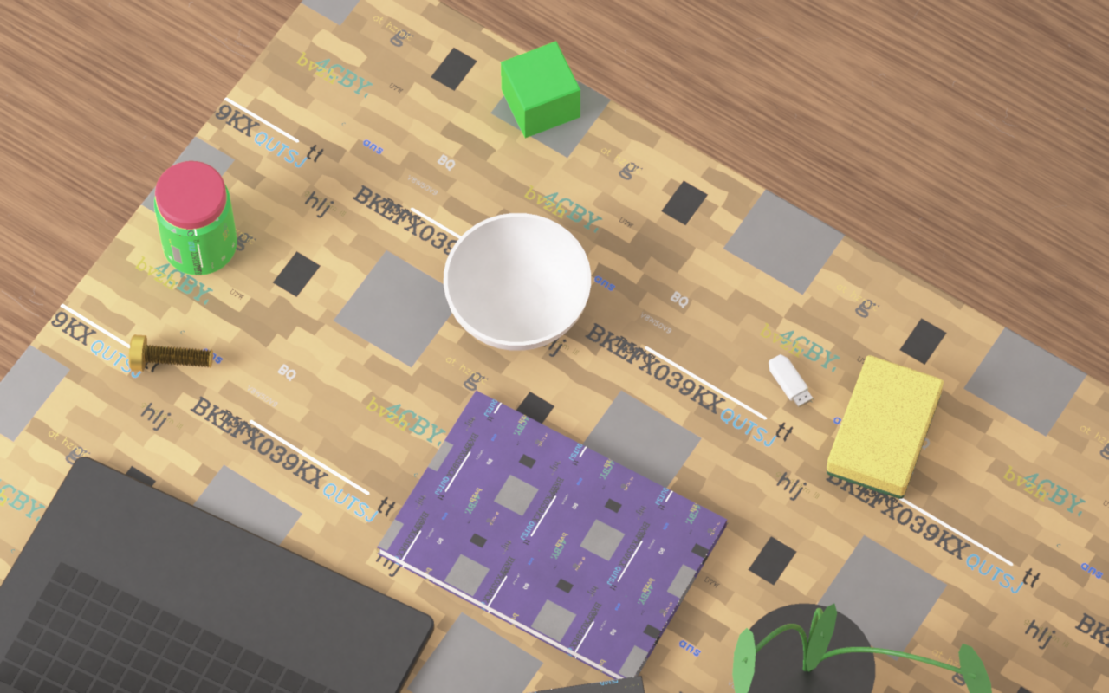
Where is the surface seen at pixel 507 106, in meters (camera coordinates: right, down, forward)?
(-0.041, -0.206, 3.416)

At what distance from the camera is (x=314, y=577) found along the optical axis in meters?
3.22

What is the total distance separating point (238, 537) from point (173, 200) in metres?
0.28

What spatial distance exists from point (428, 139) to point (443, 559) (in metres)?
0.40

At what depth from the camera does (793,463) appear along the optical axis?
327.2cm

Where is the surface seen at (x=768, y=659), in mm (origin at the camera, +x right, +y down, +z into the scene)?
(167, 244, 3095)

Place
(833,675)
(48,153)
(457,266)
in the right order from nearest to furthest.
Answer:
(833,675), (457,266), (48,153)

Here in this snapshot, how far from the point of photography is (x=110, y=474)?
3.26 m

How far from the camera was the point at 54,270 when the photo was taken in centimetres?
424.9

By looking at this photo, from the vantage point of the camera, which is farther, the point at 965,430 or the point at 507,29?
the point at 507,29

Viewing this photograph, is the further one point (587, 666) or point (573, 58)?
point (573, 58)

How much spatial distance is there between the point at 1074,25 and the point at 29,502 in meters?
1.58

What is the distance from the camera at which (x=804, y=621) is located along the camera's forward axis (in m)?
3.11

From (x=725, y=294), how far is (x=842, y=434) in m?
0.17

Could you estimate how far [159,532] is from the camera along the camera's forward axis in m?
3.23

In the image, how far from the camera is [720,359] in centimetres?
331.3

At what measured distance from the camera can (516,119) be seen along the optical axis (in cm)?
340.4

